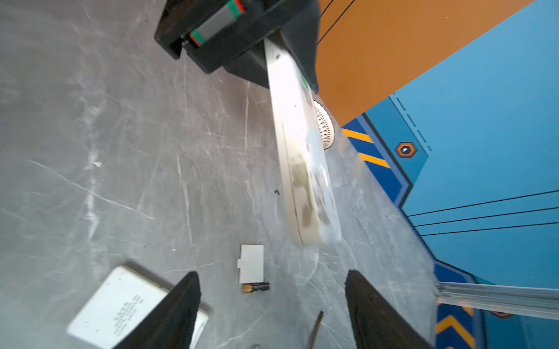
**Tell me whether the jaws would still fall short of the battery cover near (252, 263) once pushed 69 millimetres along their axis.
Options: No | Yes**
Yes

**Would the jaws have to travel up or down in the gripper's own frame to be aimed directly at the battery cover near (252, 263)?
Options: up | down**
down

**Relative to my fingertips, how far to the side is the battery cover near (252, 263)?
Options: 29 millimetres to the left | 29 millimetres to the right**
29 millimetres to the left

